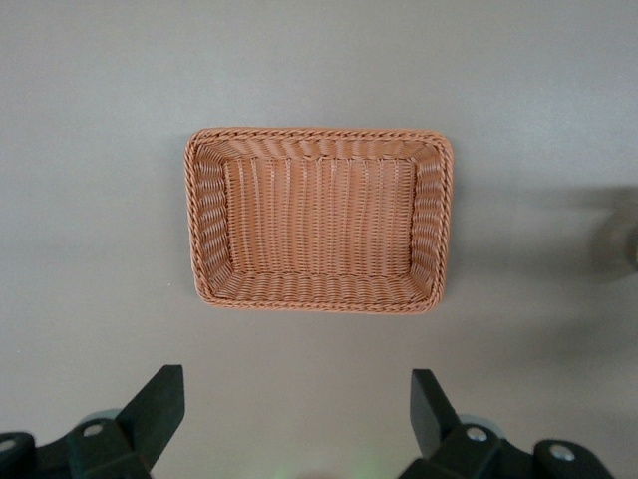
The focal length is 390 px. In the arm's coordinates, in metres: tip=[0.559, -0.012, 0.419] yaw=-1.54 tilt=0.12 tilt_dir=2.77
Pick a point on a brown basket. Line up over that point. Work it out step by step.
Brown basket: at (311, 219)
Where the gripper would land: (329, 228)
Gap right in the picture ≈ -0.026 m
Gap up in the picture ≈ 0.015 m
Picture right, in the arm's axes = (cos(yaw), sin(yaw)) = (cos(-1.54), sin(-1.54)) = (0.031, -1.000)
Picture up, in the arm's axes = (-sin(yaw), cos(yaw)) = (1.000, 0.031)
Move = gap right * picture right + gap up * picture up = -0.026 * (0.031, -1.000) + 0.015 * (1.000, 0.031) = (0.014, 0.026) m
New position = tip + move = (0.559, -0.012) + (0.014, 0.026) = (0.573, 0.014) m
Length of the move = sqrt(0.014^2 + 0.026^2) = 0.030 m
Lined up already (within 0.02 m)? 0.030 >= 0.02, so no
